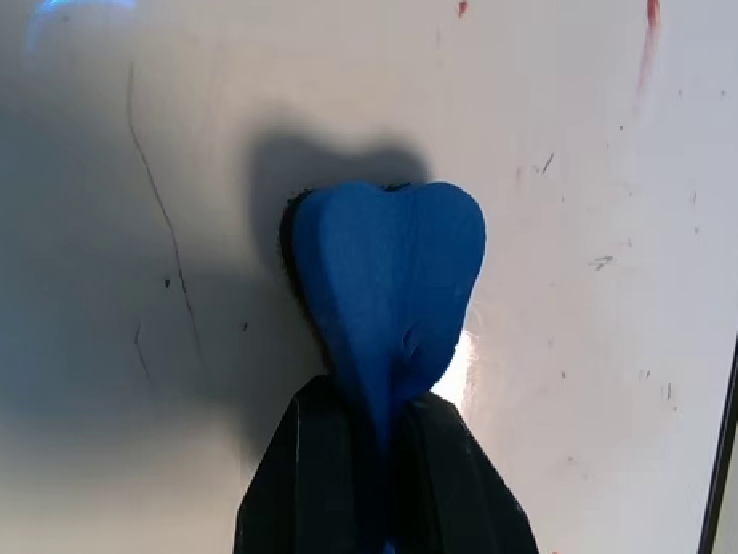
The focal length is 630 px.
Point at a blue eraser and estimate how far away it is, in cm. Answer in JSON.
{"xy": [386, 260], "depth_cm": 10.5}
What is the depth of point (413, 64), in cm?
12.1
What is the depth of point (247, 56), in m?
0.11
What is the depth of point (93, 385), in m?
0.12
